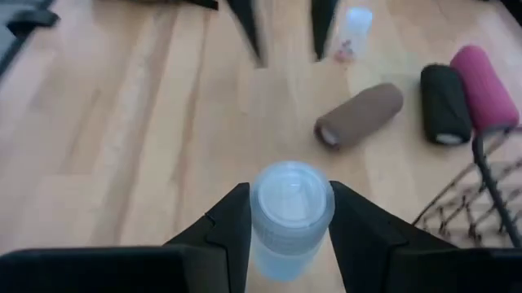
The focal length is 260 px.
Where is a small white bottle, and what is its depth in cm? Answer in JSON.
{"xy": [356, 24], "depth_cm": 31.3}
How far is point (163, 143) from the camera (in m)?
0.28
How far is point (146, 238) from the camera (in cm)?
23.0
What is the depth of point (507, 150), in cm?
29.4
